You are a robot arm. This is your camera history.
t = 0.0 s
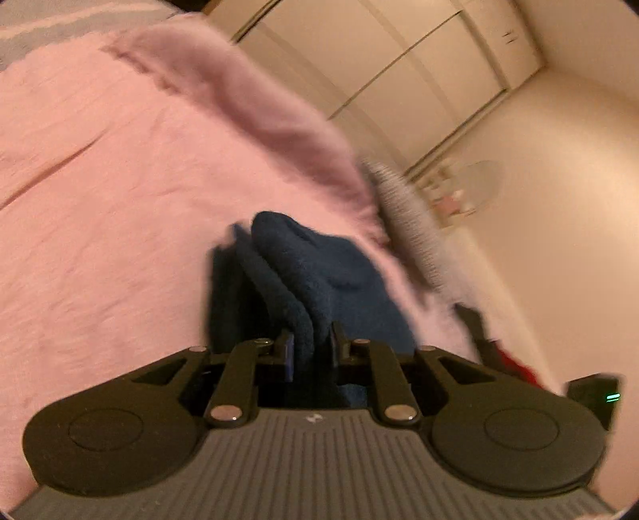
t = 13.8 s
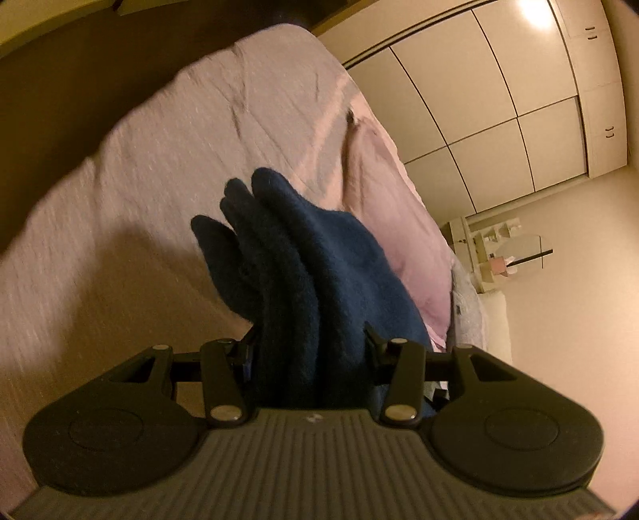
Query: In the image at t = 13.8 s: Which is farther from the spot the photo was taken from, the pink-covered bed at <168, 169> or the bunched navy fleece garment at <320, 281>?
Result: the pink-covered bed
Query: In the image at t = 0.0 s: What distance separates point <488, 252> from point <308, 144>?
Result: 152.7 cm
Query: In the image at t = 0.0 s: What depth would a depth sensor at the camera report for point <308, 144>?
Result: 58.6 cm
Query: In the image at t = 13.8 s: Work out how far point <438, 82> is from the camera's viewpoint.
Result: 164.8 cm
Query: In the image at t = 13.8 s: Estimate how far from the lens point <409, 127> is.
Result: 194.6 cm
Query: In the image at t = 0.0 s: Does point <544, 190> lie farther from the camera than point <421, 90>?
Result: no
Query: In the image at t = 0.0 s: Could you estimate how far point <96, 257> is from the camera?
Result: 15.7 cm
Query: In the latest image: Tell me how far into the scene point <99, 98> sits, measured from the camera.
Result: 76.6 cm
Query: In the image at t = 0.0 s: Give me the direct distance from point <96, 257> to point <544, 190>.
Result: 218.2 cm
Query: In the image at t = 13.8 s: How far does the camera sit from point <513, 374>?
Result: 6.8 cm
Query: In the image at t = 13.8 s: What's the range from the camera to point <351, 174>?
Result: 70.6 cm
